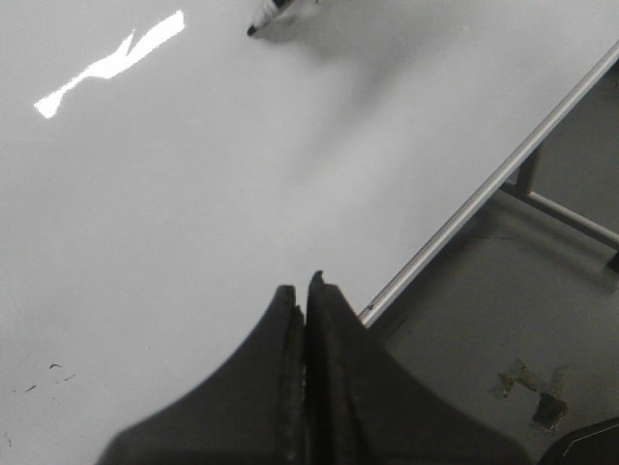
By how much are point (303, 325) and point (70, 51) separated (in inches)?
10.46

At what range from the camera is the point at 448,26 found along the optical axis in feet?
1.424

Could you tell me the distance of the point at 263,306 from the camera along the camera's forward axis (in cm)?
38.0

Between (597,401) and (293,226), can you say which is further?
(597,401)

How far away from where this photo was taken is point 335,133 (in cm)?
39.3

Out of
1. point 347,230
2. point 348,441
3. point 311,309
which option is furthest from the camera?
point 347,230

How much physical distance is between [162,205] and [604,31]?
54.5cm

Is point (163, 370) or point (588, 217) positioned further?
point (588, 217)

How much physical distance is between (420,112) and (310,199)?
13.5 cm

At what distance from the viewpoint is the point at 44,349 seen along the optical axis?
0.307 m

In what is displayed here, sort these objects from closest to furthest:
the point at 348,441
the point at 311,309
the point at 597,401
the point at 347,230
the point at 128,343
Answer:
the point at 348,441, the point at 311,309, the point at 128,343, the point at 347,230, the point at 597,401

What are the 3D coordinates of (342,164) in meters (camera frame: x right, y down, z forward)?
(0.027, -0.040, 0.400)

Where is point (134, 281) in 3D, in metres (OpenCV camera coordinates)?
(-0.121, 0.049, 0.329)

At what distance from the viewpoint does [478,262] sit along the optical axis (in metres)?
1.315

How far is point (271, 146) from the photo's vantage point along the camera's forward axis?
367 mm

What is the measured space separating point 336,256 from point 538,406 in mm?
919

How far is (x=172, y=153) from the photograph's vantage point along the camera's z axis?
0.332 meters

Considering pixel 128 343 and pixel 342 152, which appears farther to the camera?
pixel 342 152

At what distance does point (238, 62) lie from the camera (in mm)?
345

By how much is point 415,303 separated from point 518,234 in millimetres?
359

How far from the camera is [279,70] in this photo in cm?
36.1

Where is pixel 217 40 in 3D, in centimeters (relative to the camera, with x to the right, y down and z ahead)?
(-6.6, -12.0, 33.6)

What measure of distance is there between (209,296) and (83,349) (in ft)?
0.291
